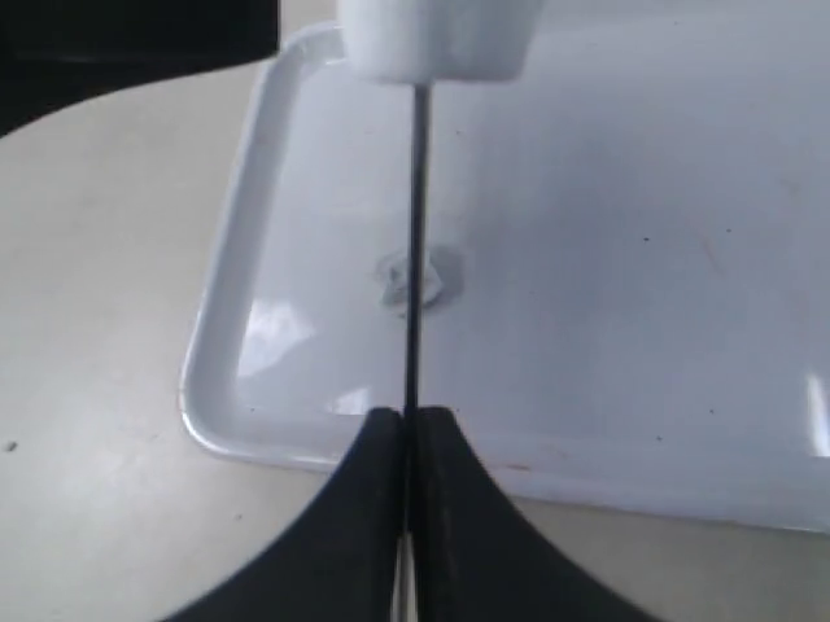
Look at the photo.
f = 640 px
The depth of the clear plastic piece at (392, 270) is 23.0 cm.
